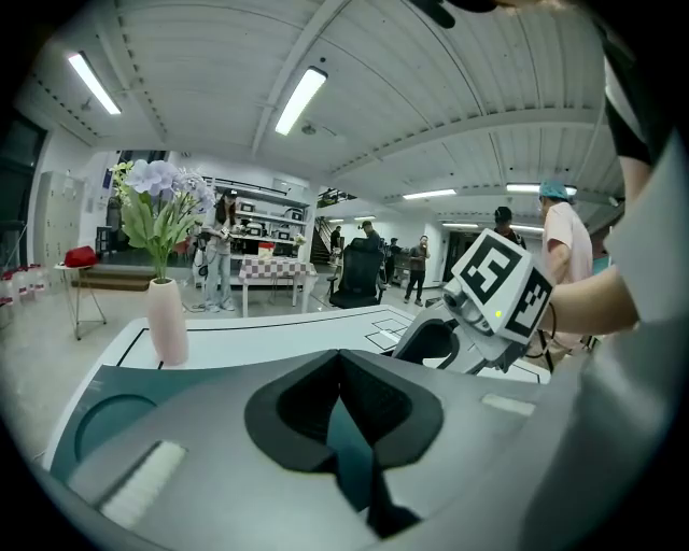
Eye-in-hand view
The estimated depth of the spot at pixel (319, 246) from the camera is 5.28 metres.
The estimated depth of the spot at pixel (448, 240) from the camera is 4.99 metres.
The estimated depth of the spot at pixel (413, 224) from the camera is 4.82 metres.
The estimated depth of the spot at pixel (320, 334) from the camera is 0.36 metres.
